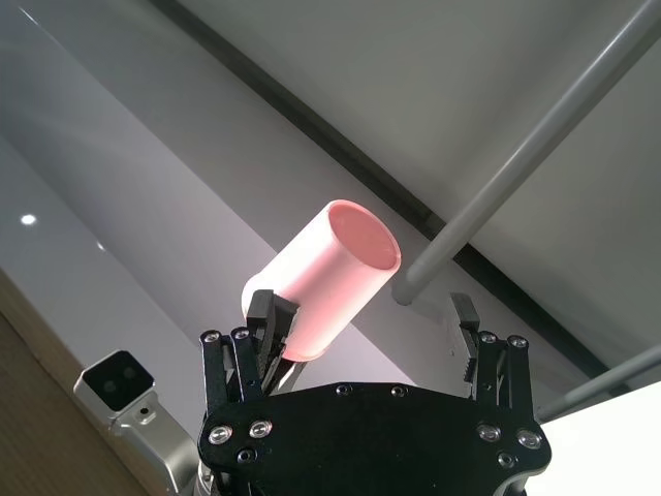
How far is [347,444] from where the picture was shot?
10.4 cm

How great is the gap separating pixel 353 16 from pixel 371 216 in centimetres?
78.3

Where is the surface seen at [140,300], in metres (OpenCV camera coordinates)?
(-0.556, 0.139, 1.173)

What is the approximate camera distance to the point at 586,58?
673 millimetres

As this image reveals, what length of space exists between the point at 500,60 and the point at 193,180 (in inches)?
24.98

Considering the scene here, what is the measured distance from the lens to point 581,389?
28.02 inches

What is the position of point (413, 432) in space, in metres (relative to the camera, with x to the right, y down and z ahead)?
(0.022, 0.048, 0.108)

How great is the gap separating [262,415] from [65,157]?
4.323 feet

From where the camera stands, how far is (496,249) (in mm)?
904

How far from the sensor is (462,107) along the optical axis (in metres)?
0.81

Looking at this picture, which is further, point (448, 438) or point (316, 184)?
point (316, 184)

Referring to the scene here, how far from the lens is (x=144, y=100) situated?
91.8 centimetres

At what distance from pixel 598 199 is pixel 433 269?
32.8 centimetres

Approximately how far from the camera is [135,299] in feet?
3.84

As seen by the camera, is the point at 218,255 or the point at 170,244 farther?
the point at 170,244

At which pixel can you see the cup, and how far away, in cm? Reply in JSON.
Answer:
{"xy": [327, 277], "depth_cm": 21.7}

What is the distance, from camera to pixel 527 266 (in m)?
0.87

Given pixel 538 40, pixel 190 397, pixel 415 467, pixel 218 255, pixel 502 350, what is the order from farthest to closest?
pixel 190 397, pixel 218 255, pixel 538 40, pixel 502 350, pixel 415 467
